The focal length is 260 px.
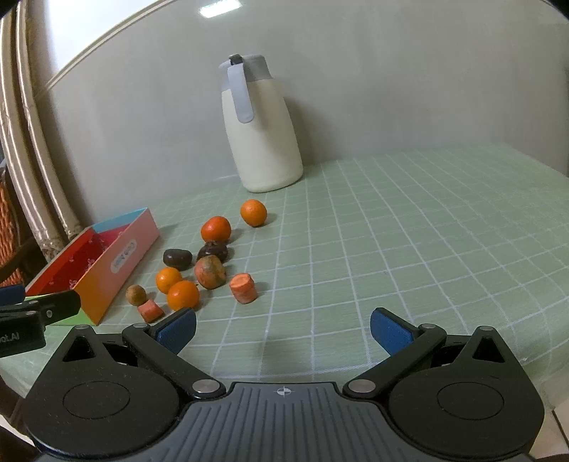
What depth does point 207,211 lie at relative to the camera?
0.485 meters

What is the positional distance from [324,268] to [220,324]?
113mm

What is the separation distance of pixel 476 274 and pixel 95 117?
2.925 feet

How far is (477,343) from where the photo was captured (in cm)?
6.5

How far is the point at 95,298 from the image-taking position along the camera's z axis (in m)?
0.266

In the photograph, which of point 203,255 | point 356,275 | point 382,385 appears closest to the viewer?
point 382,385

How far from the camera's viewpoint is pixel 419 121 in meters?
0.512

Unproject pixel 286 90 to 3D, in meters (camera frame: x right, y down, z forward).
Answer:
(0.011, -0.339, 0.516)

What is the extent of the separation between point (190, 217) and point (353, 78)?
1.498ft

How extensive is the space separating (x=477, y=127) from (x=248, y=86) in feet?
1.853

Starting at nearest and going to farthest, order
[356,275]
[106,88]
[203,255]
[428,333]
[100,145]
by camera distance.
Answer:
[428,333], [356,275], [203,255], [106,88], [100,145]

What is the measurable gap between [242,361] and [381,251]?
0.556 ft

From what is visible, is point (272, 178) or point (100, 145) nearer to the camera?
point (272, 178)

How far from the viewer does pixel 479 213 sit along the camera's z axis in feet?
0.852

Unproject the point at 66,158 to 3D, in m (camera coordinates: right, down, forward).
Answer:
(-0.707, -0.282, 0.624)

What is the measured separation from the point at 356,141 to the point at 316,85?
0.157m

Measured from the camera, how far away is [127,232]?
0.352 metres

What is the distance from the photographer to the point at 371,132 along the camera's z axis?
54.5cm

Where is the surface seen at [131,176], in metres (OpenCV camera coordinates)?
(-0.425, -0.192, 0.649)

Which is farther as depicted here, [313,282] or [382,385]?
[313,282]

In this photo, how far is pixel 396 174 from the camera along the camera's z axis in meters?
0.420

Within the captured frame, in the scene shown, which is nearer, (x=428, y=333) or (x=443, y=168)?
(x=428, y=333)

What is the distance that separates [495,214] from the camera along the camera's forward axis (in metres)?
0.248
